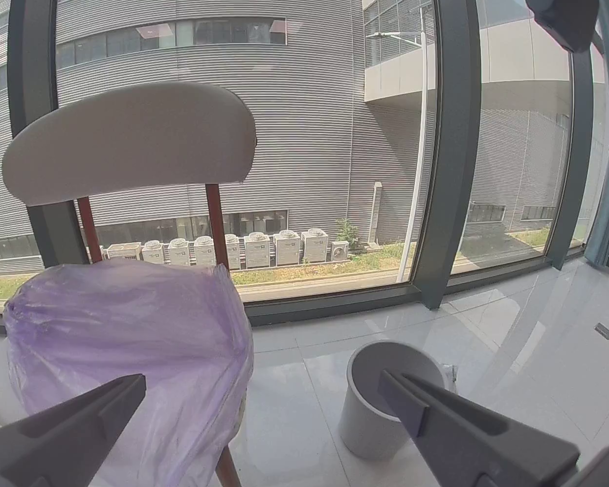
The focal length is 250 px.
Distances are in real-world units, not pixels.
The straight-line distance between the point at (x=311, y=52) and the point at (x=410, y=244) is 87.9 cm.
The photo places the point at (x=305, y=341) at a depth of 90.3 cm.
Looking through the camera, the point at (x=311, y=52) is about 72.2 cm away.
